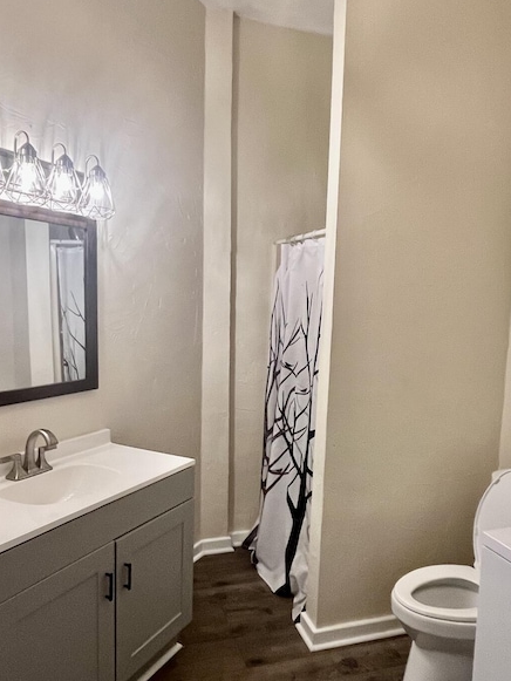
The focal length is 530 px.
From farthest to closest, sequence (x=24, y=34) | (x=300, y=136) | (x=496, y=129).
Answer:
(x=300, y=136)
(x=496, y=129)
(x=24, y=34)

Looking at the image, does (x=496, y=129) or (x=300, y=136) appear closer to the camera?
(x=496, y=129)

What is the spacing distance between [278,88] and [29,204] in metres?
1.59

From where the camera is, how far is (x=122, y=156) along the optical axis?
2264mm

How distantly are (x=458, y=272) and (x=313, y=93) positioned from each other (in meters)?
1.41

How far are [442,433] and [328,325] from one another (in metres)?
0.70

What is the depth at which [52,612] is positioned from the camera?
1.49 m

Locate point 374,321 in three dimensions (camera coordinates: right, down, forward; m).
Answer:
(0.47, -0.07, 2.10)

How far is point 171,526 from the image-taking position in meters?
1.95

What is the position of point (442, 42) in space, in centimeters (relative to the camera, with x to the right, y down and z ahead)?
(72, -114, 207)

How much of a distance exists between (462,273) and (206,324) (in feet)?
4.13

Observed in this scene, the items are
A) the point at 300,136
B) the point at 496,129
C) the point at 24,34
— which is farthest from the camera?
the point at 300,136

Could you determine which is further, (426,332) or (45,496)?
(426,332)

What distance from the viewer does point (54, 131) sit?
1.96m

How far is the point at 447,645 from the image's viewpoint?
172 cm

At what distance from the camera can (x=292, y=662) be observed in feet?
6.74

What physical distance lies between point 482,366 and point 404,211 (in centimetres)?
74

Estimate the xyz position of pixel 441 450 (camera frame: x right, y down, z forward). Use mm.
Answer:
(792, 470, 2242)

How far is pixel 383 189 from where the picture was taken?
2.06 metres

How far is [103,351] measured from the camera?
2.23 metres

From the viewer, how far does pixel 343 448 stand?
2113 mm

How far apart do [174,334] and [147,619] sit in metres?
1.24
